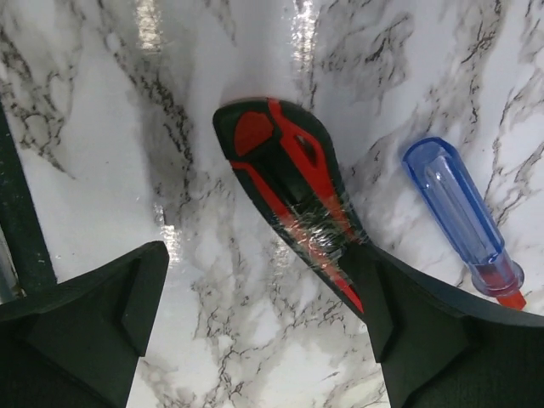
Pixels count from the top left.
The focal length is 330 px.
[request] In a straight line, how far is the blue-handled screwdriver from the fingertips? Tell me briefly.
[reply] Approximately 8.9cm.
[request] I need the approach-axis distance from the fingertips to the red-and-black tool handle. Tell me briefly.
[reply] 1.1cm along the approach axis.
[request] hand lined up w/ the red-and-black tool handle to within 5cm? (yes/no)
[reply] yes
